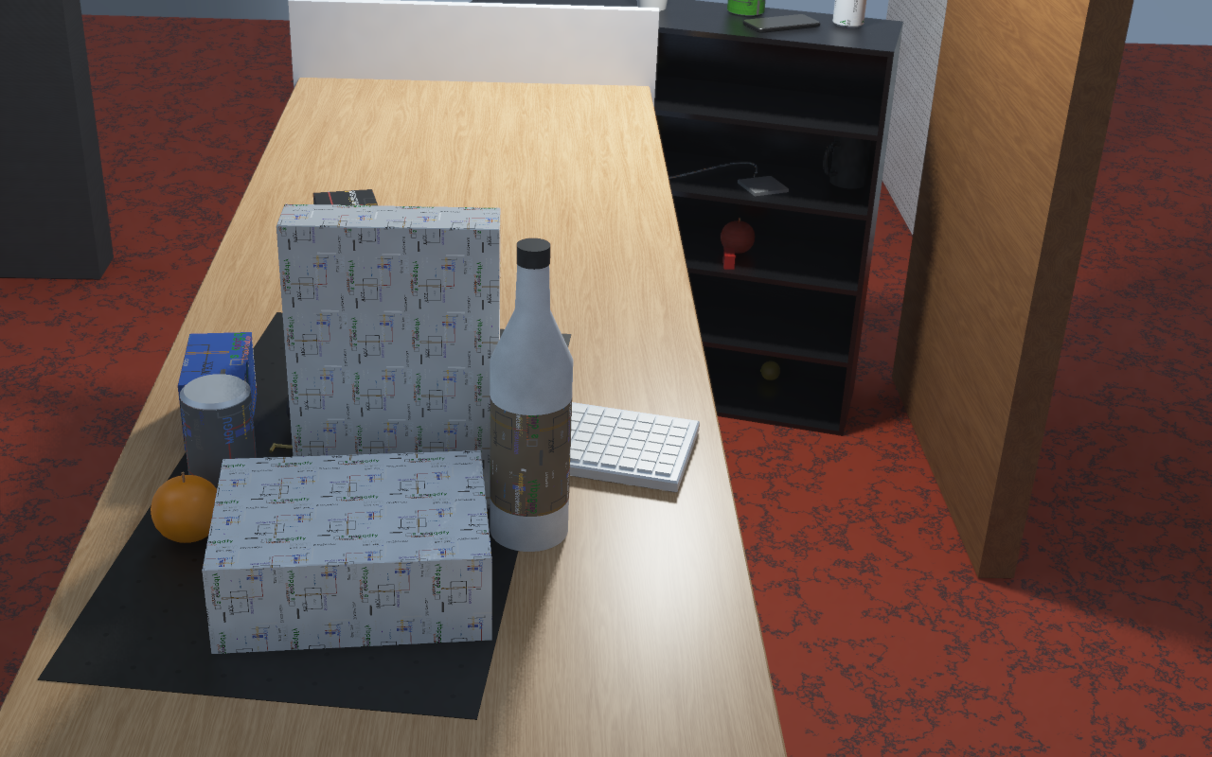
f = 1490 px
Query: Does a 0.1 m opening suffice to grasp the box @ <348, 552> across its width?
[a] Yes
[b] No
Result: b
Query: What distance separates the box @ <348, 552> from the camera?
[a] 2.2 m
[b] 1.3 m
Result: b
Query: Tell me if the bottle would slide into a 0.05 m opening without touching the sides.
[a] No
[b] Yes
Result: a
